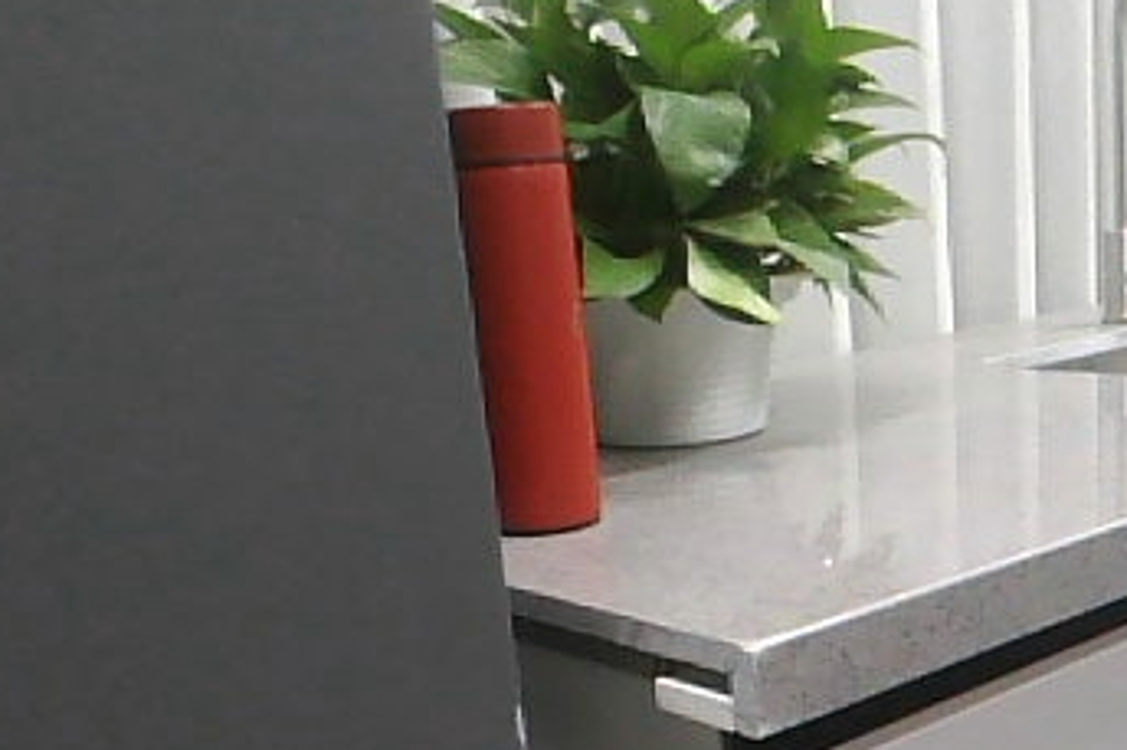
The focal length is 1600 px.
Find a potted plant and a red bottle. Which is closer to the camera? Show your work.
Potted plant: pixel (683, 181), depth ≈ 104.6 cm
Red bottle: pixel (522, 312), depth ≈ 89.5 cm
Compare the depths: 89.5 < 104.6
Closer: red bottle
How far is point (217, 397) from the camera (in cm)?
46.6
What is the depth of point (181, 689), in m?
0.470
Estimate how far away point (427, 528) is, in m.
0.523
